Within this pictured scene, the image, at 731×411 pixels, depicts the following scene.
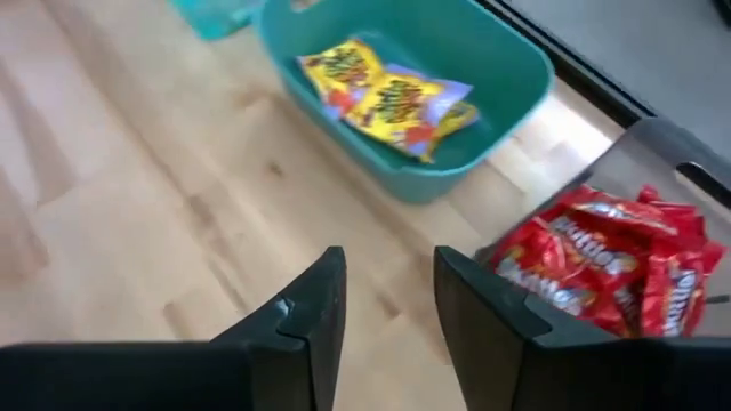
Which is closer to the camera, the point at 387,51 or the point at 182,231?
the point at 182,231

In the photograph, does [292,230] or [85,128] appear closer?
[292,230]

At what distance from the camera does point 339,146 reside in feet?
1.053

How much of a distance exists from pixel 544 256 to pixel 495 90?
5.85 inches

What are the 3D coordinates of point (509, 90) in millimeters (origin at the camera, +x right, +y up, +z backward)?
(117, 90, -297)

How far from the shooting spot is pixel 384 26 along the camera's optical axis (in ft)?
1.189

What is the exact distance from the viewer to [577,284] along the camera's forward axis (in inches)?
8.95

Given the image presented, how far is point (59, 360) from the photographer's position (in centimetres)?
3.3

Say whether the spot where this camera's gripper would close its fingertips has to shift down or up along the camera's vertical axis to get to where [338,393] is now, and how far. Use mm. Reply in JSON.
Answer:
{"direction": "down", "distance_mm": 107}

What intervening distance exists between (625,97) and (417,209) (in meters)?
0.228

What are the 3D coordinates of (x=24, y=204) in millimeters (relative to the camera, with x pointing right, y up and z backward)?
(-265, -1, -287)

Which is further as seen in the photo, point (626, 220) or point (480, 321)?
point (626, 220)

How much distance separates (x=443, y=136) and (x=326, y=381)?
0.275 meters

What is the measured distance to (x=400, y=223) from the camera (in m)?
0.295

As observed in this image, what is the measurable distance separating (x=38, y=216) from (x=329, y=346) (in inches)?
12.71

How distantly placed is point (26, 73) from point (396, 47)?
1.133 ft

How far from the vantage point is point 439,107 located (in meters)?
0.281

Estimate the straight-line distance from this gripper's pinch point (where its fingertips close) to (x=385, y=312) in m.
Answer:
0.169

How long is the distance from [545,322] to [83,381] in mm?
65

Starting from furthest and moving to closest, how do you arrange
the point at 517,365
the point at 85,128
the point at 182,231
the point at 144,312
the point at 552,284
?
the point at 85,128 → the point at 182,231 → the point at 144,312 → the point at 552,284 → the point at 517,365

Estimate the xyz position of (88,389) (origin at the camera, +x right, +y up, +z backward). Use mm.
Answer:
(-25, -17, -34)

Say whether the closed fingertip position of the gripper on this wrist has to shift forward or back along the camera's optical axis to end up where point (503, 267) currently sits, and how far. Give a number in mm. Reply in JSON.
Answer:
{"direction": "forward", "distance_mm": 139}

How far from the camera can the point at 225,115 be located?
12.97 inches

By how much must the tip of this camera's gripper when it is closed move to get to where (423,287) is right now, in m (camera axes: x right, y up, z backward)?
(0.034, -0.043, -0.166)

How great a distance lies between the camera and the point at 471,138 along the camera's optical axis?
322mm

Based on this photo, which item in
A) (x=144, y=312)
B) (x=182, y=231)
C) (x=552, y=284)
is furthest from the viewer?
(x=182, y=231)

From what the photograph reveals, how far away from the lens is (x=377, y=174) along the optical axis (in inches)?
11.18
